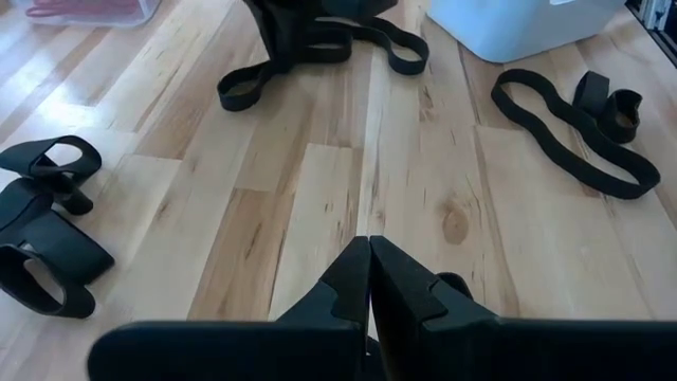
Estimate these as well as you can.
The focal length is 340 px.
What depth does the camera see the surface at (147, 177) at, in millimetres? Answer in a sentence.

The surface at (147, 177) is at a depth of 239 millimetres.

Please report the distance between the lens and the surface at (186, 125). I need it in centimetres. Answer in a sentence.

Seen from the camera, the surface at (186, 125) lies at a depth of 27.1 centimetres.

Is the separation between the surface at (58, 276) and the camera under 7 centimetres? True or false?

False.

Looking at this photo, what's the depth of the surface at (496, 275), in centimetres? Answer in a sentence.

In camera coordinates, the surface at (496, 275) has a depth of 20.9 centimetres.

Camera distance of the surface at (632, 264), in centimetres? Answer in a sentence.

The camera sees the surface at (632, 264) at a depth of 21.7 centimetres.

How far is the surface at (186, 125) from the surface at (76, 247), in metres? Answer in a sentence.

A string stretched from the surface at (186, 125) to the surface at (76, 247) would measure 0.119 metres.

